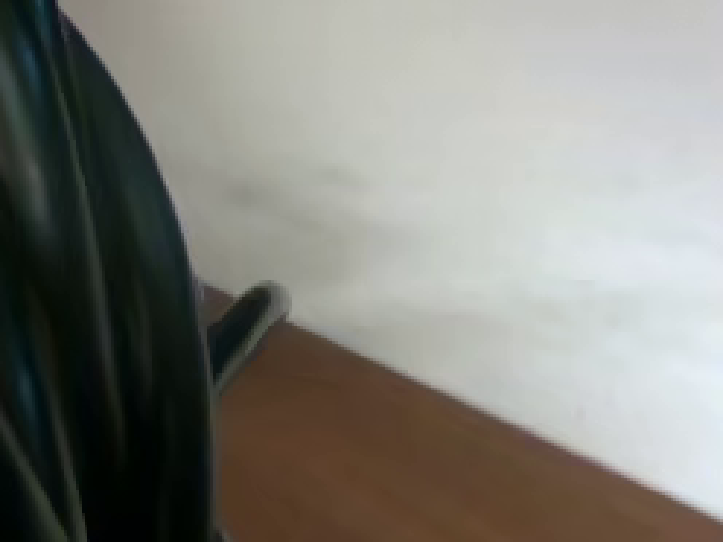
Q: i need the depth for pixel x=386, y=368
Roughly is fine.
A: I'd estimate 32 inches.
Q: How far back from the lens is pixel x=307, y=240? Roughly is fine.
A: It's about 31 inches away.
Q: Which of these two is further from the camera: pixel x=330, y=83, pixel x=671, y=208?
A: Pixel x=330, y=83 is farther.
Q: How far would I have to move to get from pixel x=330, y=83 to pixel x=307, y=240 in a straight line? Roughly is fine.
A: They're about 6 inches apart.
